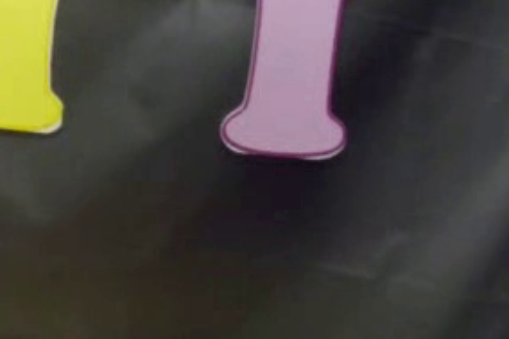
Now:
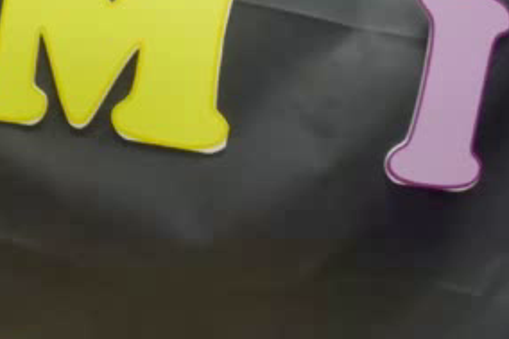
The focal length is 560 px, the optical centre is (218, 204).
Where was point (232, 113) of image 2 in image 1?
[65, 93]
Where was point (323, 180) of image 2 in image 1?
[153, 151]
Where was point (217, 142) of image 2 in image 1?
[53, 122]
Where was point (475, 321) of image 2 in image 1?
[370, 306]
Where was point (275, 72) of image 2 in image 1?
[107, 49]
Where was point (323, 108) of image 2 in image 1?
[148, 78]
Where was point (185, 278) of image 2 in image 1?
[45, 259]
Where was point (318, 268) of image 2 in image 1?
[173, 246]
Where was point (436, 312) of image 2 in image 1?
[319, 295]
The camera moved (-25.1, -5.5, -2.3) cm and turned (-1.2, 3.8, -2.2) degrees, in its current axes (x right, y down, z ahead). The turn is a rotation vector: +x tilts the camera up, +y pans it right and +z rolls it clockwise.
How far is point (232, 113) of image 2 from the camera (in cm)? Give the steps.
In image 1: (65, 93)
Lens distortion: too large to triangulate
Depth ~ 71.0 cm
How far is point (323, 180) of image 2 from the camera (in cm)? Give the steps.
In image 1: (153, 151)
Lens distortion: too large to triangulate
Depth ~ 71.6 cm
